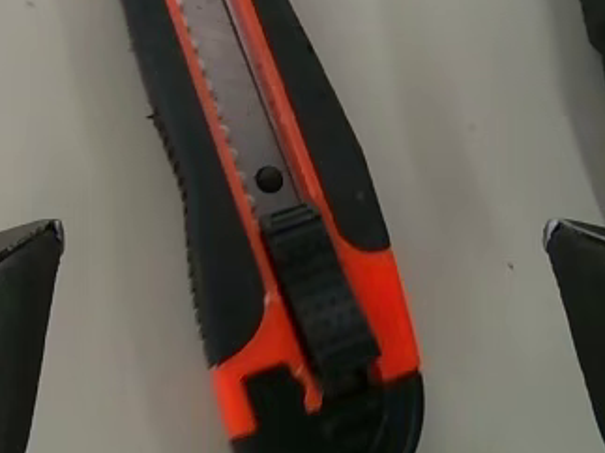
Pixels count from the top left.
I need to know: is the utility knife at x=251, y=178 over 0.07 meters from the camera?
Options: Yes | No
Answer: Yes
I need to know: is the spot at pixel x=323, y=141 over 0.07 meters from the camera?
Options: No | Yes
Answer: Yes
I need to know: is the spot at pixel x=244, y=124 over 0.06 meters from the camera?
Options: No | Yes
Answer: Yes
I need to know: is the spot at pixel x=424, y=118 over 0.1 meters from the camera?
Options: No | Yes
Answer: Yes
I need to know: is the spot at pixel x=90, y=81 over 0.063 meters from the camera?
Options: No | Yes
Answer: Yes
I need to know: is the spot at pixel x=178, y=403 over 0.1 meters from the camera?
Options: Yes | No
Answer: Yes
